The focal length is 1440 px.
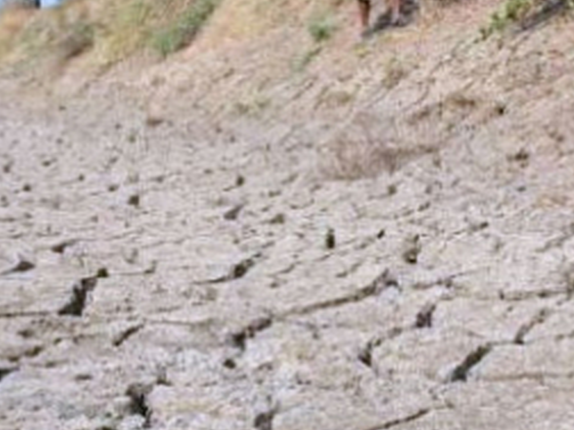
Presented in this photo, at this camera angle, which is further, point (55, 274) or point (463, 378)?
point (55, 274)

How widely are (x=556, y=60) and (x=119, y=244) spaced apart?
8.09ft

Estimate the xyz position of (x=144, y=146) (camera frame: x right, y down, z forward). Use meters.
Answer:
(-0.79, -0.38, 8.05)

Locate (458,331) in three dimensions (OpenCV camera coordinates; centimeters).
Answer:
(45, 30, 378)

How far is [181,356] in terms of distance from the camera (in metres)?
3.69

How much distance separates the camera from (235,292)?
4.36 metres

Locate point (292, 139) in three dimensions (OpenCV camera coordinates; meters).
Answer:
(0.03, -0.40, 7.68)

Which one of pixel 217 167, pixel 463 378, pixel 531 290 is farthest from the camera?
pixel 217 167

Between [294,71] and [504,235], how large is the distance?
188 inches

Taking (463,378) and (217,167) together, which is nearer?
(463,378)

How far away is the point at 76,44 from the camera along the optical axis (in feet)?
46.7

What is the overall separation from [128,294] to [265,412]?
4.06 feet

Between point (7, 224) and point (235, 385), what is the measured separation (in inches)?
93.9

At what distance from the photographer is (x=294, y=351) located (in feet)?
12.1

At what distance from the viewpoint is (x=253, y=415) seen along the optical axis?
10.6 feet

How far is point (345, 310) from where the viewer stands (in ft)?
13.4

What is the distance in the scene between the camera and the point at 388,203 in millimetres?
5520

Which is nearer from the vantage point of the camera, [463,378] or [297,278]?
[463,378]

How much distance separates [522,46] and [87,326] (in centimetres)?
363

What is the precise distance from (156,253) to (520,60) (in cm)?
260

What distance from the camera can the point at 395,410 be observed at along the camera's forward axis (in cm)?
319

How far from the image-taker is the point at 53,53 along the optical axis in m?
14.5

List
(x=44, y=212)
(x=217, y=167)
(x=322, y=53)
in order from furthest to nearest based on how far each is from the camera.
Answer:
1. (x=322, y=53)
2. (x=217, y=167)
3. (x=44, y=212)
